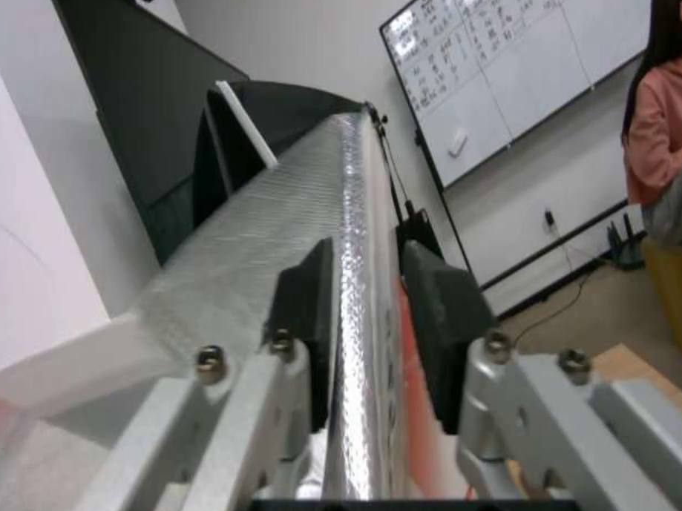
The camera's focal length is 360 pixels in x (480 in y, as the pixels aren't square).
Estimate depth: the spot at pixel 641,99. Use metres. approximately 1.303 m
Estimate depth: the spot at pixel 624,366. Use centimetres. approximately 55.3 cm
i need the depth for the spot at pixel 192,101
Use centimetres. approximately 107.5 cm
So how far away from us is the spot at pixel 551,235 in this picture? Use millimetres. approximately 2535 mm
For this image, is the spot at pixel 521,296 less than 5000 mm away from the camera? yes
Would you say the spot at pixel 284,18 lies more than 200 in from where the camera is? no
